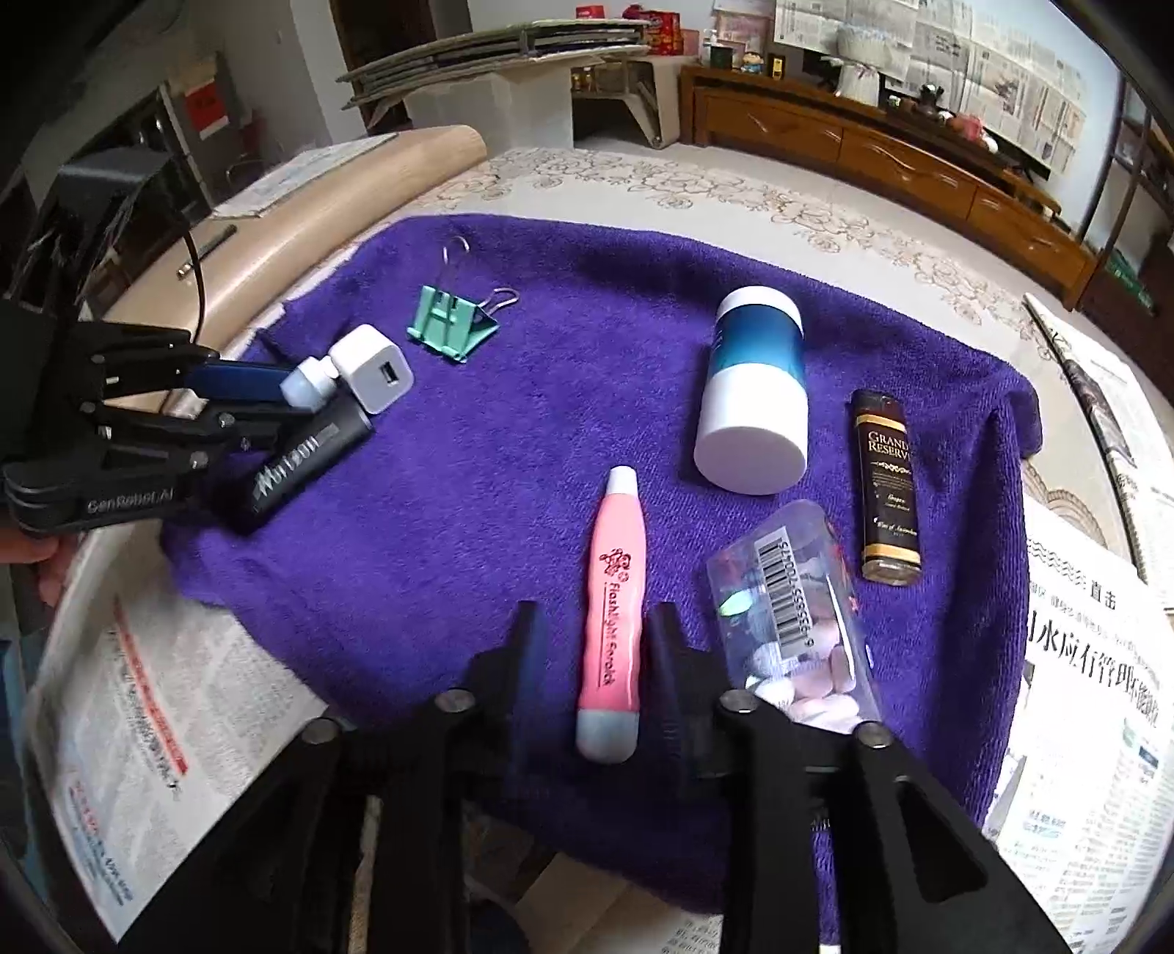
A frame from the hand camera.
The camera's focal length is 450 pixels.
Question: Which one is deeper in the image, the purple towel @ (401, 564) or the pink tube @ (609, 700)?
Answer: The purple towel is further away.

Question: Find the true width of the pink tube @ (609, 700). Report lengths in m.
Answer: Around 0.015 meters across.

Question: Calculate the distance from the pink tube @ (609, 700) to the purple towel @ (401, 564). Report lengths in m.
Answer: 0.084 meters or so.

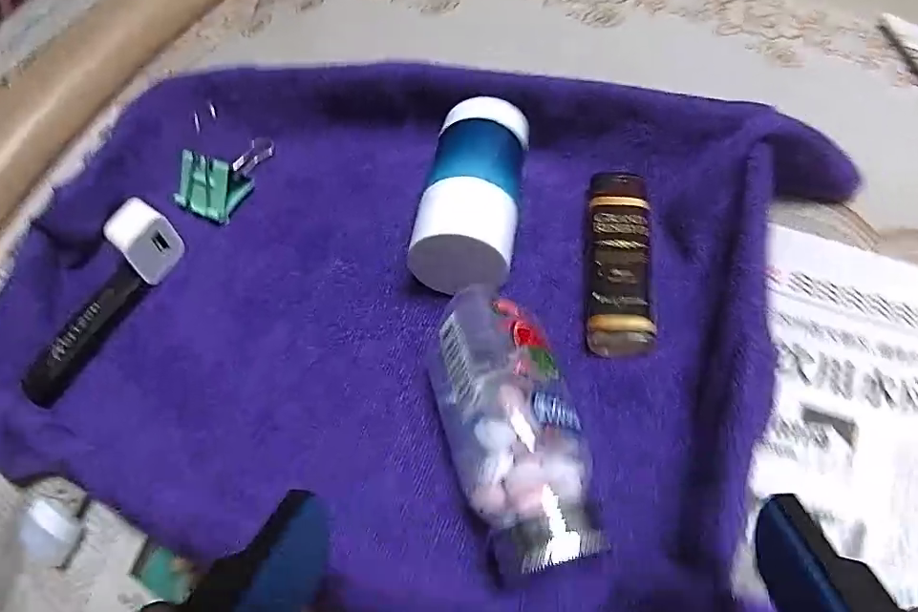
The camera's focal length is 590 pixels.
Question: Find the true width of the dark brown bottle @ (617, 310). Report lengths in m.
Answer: Around 0.022 meters across.

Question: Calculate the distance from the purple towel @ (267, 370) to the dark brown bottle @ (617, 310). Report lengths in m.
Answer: 0.129 meters or so.

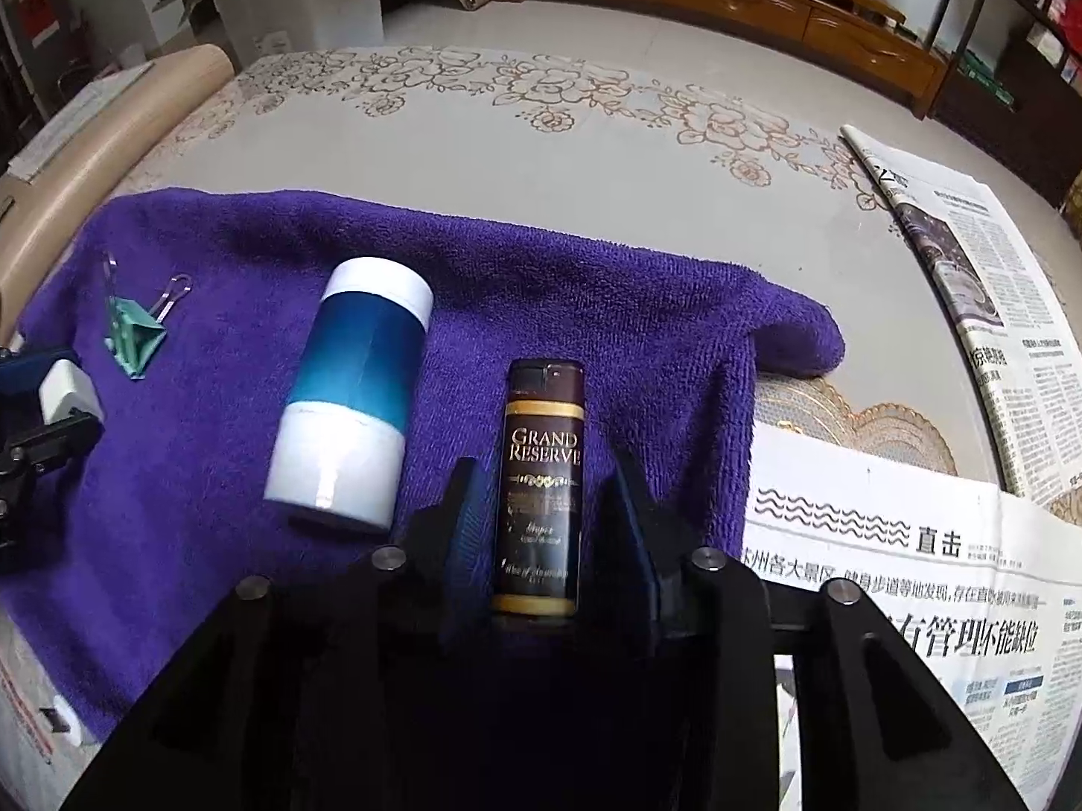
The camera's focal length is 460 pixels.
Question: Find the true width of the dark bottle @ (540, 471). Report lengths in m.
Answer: Around 0.023 meters across.

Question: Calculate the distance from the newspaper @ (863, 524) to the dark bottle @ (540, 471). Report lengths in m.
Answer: 0.114 meters or so.

